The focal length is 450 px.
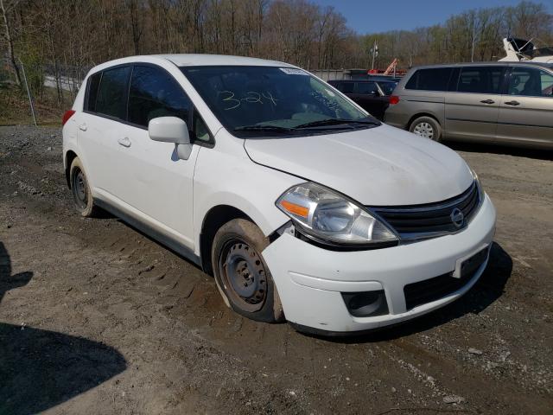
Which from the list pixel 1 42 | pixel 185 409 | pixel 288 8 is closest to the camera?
pixel 185 409

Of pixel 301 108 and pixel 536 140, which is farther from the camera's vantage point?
pixel 536 140

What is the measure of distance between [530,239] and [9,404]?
182 inches

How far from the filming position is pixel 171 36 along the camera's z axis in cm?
3584

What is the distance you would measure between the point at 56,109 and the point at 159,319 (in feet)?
56.8

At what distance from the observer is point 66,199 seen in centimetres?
612

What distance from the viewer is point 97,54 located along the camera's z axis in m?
21.0

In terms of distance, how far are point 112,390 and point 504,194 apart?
564cm

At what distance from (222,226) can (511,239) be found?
3.16 m

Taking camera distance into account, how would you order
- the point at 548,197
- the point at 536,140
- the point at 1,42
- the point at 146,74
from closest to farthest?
the point at 146,74, the point at 548,197, the point at 536,140, the point at 1,42

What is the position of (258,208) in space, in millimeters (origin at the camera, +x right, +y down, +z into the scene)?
(-106, 8, 2717)

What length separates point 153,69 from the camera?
3.88m

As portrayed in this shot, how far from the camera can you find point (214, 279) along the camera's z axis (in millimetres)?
3553

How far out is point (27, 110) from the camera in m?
17.3

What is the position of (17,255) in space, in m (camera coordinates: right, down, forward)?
(-2.43, 0.45, 4.27)

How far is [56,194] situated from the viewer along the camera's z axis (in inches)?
249

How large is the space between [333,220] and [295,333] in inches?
34.7

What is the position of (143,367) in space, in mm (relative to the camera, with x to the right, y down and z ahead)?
(-777, 938, 2662)

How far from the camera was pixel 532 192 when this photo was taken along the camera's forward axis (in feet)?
21.0

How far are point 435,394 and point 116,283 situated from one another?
2555 millimetres

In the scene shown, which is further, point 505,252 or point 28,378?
point 505,252

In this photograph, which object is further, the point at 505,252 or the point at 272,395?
the point at 505,252

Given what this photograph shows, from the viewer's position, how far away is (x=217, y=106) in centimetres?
332
